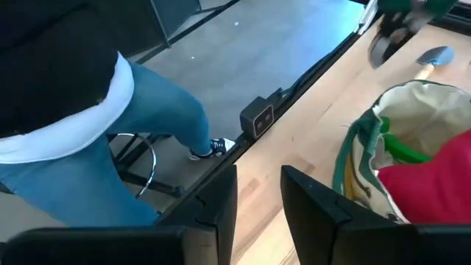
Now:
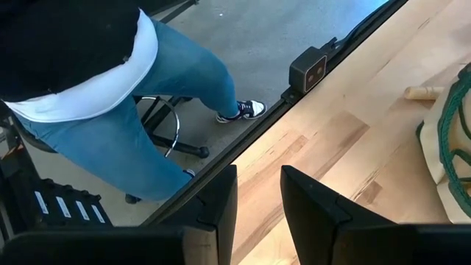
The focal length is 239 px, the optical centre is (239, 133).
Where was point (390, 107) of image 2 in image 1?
[332, 148]
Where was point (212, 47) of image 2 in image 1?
[185, 87]
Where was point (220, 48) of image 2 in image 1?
[192, 88]
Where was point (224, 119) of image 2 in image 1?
[196, 157]
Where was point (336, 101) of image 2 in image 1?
[285, 144]
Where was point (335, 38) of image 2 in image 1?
[280, 88]
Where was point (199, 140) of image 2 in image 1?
[174, 179]
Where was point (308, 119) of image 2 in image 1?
[260, 163]
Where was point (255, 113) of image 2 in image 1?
[227, 150]
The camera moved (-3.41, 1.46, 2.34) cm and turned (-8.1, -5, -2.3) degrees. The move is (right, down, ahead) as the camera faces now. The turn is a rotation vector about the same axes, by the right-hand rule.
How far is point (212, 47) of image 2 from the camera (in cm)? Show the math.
Same point in image 1: (185, 87)
Lens distortion: small
With the camera's turn undone = (185, 87) rotated by (8.1, 5, 2.3) degrees = (208, 50)
Shift in x = 208 - 212 = -4 px, too small to triangulate
Depth ≈ 158.6 cm
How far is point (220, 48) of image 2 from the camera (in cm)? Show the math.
Same point in image 1: (192, 88)
Lens distortion: small
With the camera's turn undone = (192, 88) rotated by (8.1, 5, 2.3) degrees = (215, 51)
Shift in x = 215 - 220 = -5 px, too small to triangulate
Depth ≈ 156.6 cm
